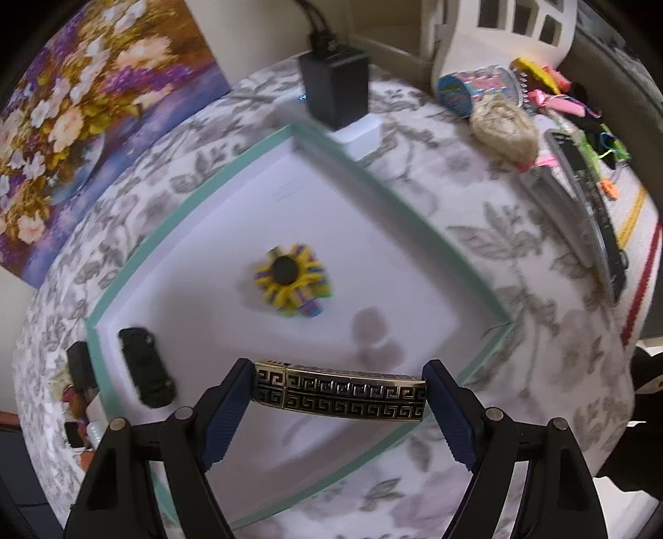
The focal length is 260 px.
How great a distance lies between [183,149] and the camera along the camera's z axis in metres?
0.245

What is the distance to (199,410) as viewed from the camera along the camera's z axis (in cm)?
6.9

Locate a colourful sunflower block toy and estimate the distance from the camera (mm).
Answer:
(293, 280), 131 mm

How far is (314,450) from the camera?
14.6 cm

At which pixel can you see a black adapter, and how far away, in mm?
[335,87], 134 mm

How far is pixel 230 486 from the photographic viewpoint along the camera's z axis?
0.466 feet

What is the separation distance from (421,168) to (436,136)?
0.053 metres

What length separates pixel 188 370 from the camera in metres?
0.169

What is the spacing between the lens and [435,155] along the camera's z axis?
196 millimetres

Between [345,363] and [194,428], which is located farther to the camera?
[345,363]

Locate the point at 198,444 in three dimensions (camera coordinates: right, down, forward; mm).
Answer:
(-40, 45, 57)

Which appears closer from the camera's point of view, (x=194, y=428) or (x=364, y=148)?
(x=194, y=428)

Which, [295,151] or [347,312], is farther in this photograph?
[295,151]

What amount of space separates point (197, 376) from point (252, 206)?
14.4cm

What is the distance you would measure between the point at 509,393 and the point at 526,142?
8.77 inches

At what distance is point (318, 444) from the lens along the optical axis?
5.77 inches

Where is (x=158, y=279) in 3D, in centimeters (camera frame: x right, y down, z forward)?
(-16.3, -1.2, 19.4)

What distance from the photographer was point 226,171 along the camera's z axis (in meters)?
0.184

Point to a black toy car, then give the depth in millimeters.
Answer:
(146, 367), 150 millimeters

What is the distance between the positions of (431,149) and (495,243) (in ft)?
0.345
